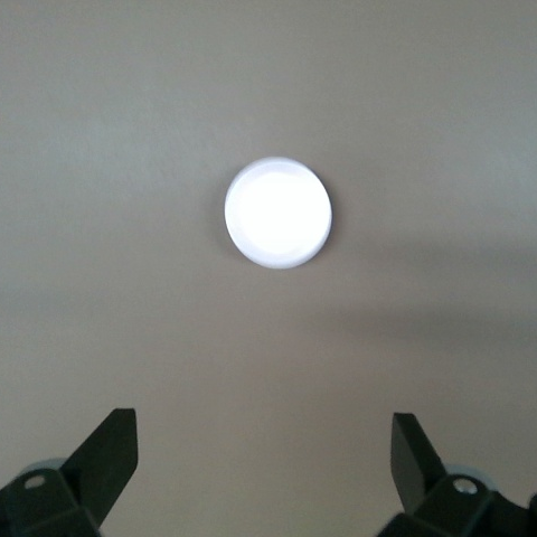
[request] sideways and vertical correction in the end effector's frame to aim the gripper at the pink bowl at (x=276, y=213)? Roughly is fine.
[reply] left by 1 cm / up by 10 cm
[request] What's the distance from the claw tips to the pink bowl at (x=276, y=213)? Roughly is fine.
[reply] about 38 cm
